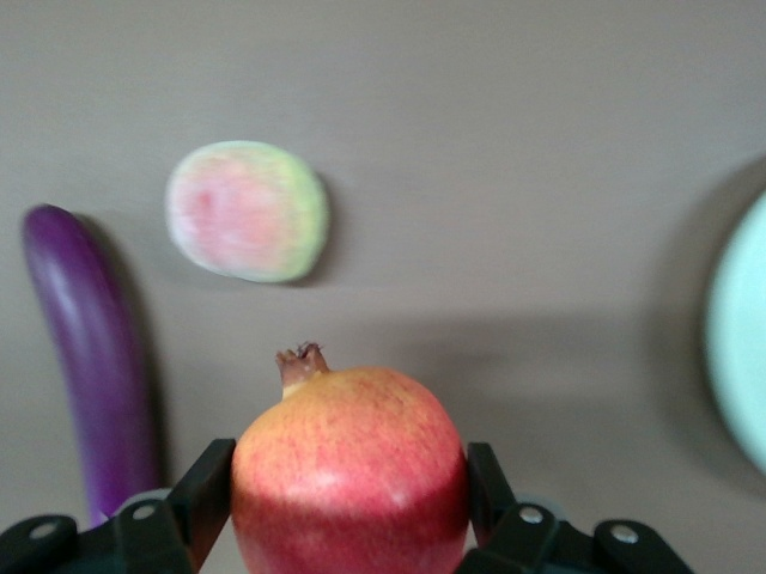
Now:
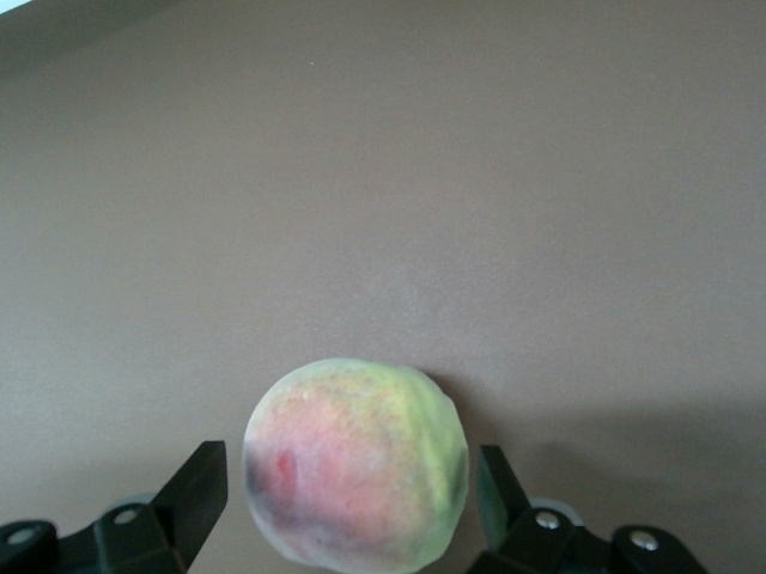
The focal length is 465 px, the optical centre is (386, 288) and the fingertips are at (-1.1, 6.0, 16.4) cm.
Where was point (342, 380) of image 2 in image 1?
[248, 150]
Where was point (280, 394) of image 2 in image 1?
[202, 155]
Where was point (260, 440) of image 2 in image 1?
[188, 183]
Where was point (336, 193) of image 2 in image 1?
[242, 14]
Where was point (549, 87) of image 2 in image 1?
out of view
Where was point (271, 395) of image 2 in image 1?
[193, 157]
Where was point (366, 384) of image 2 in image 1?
[265, 154]
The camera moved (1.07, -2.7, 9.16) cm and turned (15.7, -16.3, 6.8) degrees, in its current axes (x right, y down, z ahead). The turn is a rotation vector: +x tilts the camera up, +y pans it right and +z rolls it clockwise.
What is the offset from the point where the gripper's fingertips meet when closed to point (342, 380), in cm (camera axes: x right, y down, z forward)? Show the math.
In image 1: (248, 150)
Lens distortion: small
Without the rotation = (248, 150) rotated by (-15.7, 16.3, -6.8) degrees = (380, 293)
Shift in y = 293 - 380 = -87 px
Pixels from centre = 293 - 288 = 5 px
Depth = (focal length * move down - pixels from centre * move ahead) / shift = (465 * (-2.7) - 5 * 9.16) / (-87) = (-1255.5 - 45.8) / (-87) = -1301.3 / (-87) = 15.0 cm
Right of the camera = (x - centre x) * depth / focal length = (342 - 386) * 15.0 / 465 = -1.4 cm
Down from the camera = (y - centre y) * depth / focal length = (380 - 288) * 15.0 / 465 = 3.0 cm
From the fingertips = (right, down, depth) - fingertips = (-1.4, 3.0, 15.0) - (-1.1, 6.0, 16.4) = (-0.3, -3.0, -1.4) cm
Between the fingers? no
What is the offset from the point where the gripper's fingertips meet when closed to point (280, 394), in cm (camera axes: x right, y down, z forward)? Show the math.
In image 1: (202, 155)
Lens distortion: small
Without the rotation = (202, 155) rotated by (-15.7, 16.3, -6.8) degrees = (341, 304)
Shift in y = 304 - 394 = -90 px
Pixels from centre = 304 - 288 = 16 px
Depth = (focal length * move down - pixels from centre * move ahead) / shift = (465 * (-2.7) - 16 * 9.16) / (-90) = (-1255.5 - 146.56) / (-90) = -1402.06 / (-90) = 15.6 cm
Right of the camera = (x - centre x) * depth / focal length = (280 - 386) * 15.6 / 465 = -3.6 cm
Down from the camera = (y - centre y) * depth / focal length = (394 - 288) * 15.6 / 465 = 3.6 cm
From the fingertips = (right, down, depth) - fingertips = (-3.6, 3.6, 15.6) - (-1.1, 6.0, 16.4) = (-2.5, -2.4, -0.8) cm
Between the fingers? no
